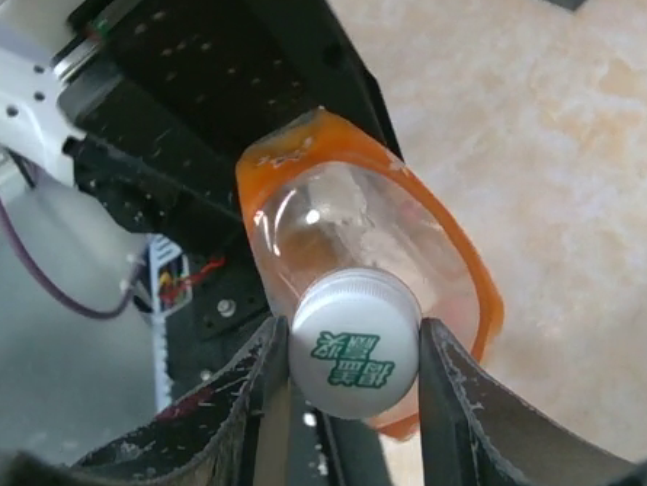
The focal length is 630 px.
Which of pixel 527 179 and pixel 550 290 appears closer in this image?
pixel 550 290

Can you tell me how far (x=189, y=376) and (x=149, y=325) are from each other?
0.267 ft

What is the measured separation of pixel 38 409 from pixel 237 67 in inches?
18.70

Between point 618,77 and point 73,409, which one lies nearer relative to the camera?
point 618,77

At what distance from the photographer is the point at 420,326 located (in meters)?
0.138

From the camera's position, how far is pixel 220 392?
101 millimetres

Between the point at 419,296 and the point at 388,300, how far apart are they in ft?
0.168

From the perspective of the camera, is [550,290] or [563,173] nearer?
[550,290]

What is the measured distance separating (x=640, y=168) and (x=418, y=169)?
0.520ft

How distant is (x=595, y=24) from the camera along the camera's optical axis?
44.5cm

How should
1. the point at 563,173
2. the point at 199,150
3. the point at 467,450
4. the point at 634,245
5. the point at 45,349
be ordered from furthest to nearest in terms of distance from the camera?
the point at 45,349, the point at 563,173, the point at 634,245, the point at 199,150, the point at 467,450

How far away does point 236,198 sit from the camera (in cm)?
21.5

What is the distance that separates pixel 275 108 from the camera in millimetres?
217

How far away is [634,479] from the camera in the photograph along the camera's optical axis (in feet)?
0.108

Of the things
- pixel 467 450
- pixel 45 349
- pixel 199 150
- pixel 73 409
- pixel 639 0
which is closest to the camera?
pixel 467 450

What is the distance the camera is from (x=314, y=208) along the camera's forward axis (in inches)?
7.13

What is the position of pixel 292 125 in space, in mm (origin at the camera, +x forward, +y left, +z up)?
(214, 10, 39)

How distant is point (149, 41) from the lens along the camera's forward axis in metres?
0.182

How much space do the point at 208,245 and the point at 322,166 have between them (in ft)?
1.149

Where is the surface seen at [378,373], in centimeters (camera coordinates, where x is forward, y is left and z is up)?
(10.7, -1.0, -2.2)

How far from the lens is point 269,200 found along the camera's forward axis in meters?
0.185

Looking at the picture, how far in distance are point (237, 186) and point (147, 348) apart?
36.7cm

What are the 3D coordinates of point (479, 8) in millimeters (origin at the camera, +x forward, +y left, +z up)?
(521, -132, 198)
